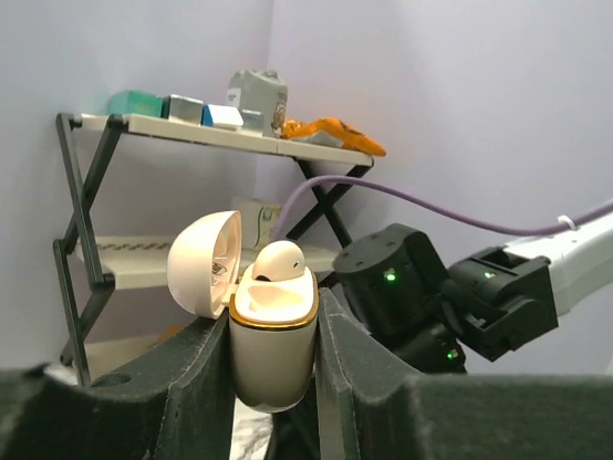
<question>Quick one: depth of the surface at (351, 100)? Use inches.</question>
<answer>36.9</answer>
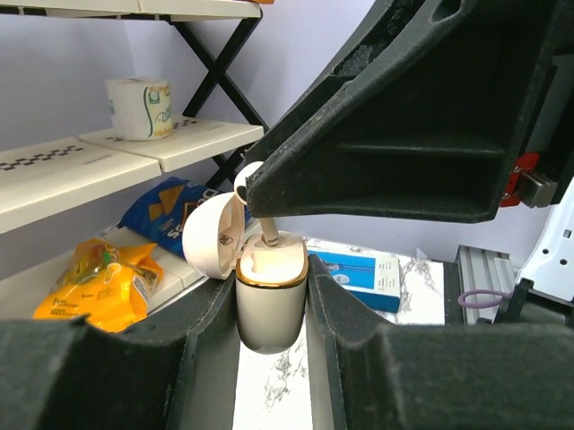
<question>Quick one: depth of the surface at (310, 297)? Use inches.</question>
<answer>3.9</answer>
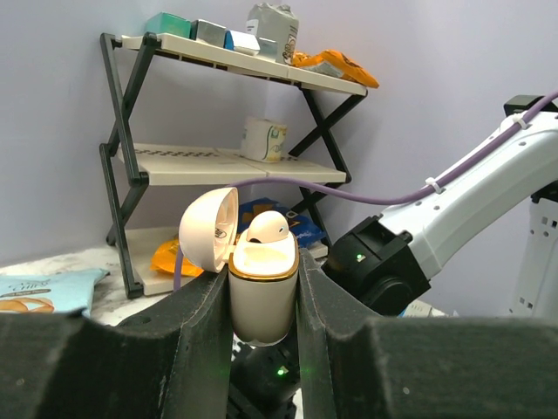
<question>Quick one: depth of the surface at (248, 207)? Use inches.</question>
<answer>38.3</answer>
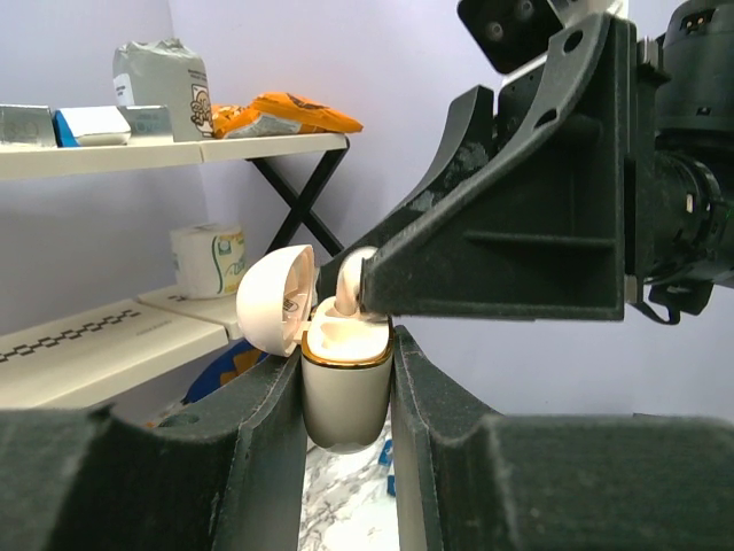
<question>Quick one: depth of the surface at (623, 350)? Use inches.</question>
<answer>25.0</answer>
